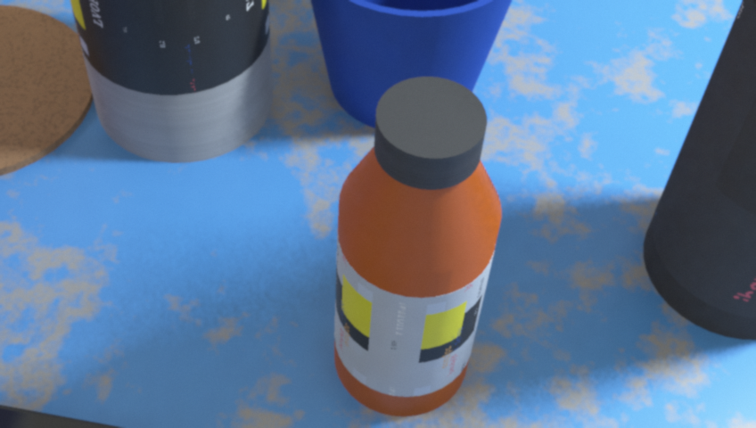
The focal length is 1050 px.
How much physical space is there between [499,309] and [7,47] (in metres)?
0.247

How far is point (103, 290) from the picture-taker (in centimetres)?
39.4

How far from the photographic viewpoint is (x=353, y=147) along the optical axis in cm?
44.4

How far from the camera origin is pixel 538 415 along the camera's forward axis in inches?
14.59

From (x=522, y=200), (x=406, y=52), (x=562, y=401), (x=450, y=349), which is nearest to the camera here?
(x=450, y=349)

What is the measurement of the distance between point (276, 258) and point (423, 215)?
130 millimetres

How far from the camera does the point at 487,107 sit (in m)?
0.462

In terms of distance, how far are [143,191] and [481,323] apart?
0.146 metres

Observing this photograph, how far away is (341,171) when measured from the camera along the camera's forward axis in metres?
0.435

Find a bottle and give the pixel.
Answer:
(414, 250)

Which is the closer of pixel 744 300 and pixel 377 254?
pixel 377 254

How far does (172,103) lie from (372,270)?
0.462ft

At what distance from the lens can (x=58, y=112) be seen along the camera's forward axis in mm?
442

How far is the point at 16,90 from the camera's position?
0.449 metres

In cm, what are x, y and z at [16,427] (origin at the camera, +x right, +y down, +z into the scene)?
(-12.0, 7.1, 35.0)

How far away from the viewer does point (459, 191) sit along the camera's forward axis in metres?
0.289

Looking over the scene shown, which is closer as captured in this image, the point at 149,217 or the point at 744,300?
the point at 744,300

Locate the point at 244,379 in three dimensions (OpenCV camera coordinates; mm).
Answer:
(-47, 59, 374)
